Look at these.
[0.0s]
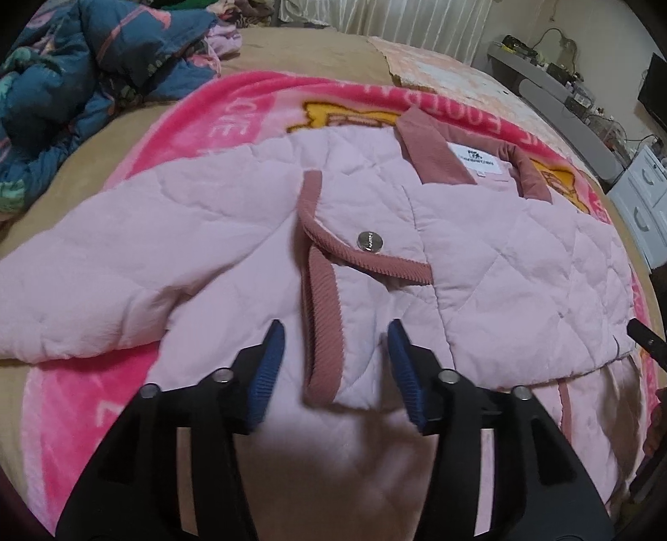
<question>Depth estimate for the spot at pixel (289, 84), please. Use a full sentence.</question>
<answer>The camera is separated from the spot at pixel (289, 84) by 337 millimeters.</answer>
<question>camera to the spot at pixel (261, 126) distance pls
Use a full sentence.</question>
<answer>Seen from the camera, the spot at pixel (261, 126) lies at a depth of 284 millimeters.</answer>
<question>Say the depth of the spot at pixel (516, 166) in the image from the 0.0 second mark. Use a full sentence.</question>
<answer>The scene depth at the spot at pixel (516, 166) in the image from the 0.0 second mark is 282 millimeters.</answer>
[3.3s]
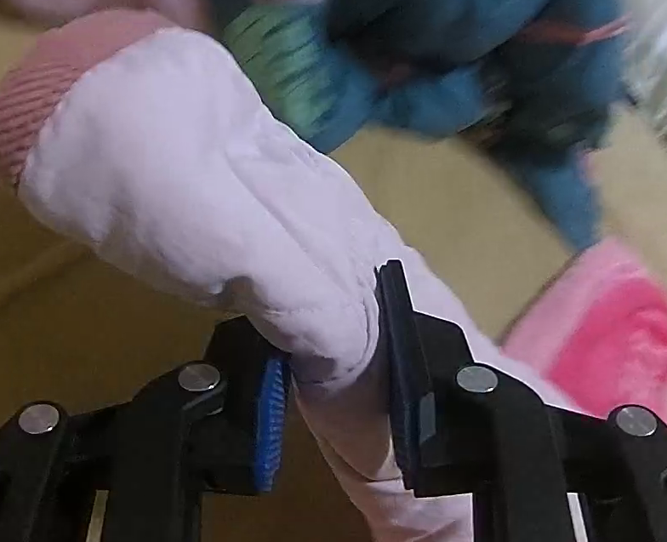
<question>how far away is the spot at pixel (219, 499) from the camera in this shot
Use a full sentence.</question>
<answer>Along the camera's viewing axis, the spot at pixel (219, 499) is 231 millimeters out.</answer>
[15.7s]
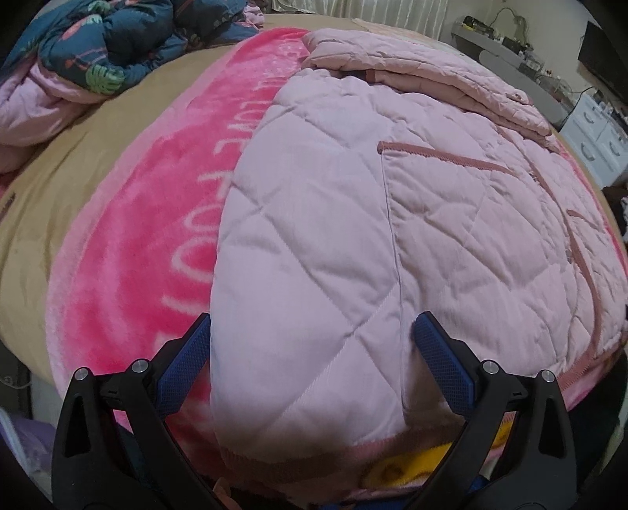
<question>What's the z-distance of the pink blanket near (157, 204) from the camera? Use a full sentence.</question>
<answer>The scene depth at the pink blanket near (157, 204) is 151 millimeters.</answer>
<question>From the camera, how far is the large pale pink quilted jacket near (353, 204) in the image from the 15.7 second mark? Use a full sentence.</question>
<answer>The large pale pink quilted jacket near (353, 204) in the image from the 15.7 second mark lies at roughly 121 millimeters from the camera.</answer>
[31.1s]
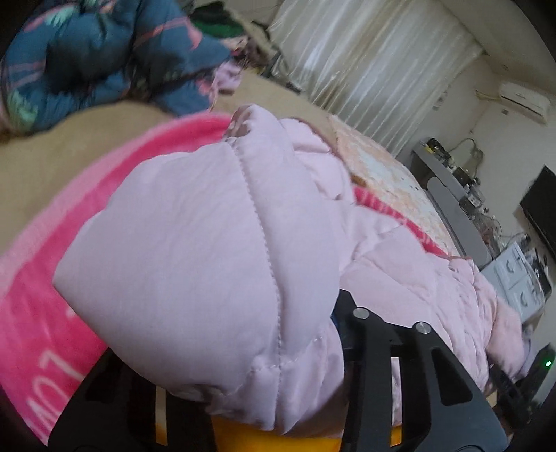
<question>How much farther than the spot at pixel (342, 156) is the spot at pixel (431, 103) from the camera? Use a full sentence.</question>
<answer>The spot at pixel (431, 103) sits deeper in the scene than the spot at pixel (342, 156), by 1091 millimeters.</answer>
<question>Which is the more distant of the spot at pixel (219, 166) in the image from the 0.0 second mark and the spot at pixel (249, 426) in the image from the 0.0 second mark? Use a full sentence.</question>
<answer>Of the spot at pixel (219, 166) in the image from the 0.0 second mark and the spot at pixel (249, 426) in the image from the 0.0 second mark, the camera is farther from the spot at pixel (219, 166) in the image from the 0.0 second mark.</answer>
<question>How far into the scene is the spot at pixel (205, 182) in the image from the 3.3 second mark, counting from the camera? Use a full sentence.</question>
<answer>The distance from the camera to the spot at pixel (205, 182) in the image from the 3.3 second mark is 83 millimeters.</answer>
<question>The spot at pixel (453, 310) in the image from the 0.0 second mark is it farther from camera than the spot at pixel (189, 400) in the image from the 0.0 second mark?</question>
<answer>Yes</answer>
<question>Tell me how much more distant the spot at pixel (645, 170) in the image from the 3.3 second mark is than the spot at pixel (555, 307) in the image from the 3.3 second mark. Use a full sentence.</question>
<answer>The extra depth of the spot at pixel (645, 170) in the image from the 3.3 second mark over the spot at pixel (555, 307) in the image from the 3.3 second mark is 565 millimeters.</answer>
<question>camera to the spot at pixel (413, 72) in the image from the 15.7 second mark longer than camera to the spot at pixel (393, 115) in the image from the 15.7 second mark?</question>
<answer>Yes</answer>
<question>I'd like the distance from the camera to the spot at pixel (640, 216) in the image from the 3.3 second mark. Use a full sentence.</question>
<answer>The camera is separated from the spot at pixel (640, 216) in the image from the 3.3 second mark by 806 millimeters.</answer>
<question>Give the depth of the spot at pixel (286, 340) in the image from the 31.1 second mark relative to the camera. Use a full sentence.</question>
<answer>The distance from the camera to the spot at pixel (286, 340) in the image from the 31.1 second mark comes out to 57 millimeters.</answer>
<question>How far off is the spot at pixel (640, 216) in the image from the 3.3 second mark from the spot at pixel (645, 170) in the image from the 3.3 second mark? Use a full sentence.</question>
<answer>A straight line from the spot at pixel (645, 170) in the image from the 3.3 second mark to the spot at pixel (640, 216) in the image from the 3.3 second mark would be 291 millimeters long.</answer>
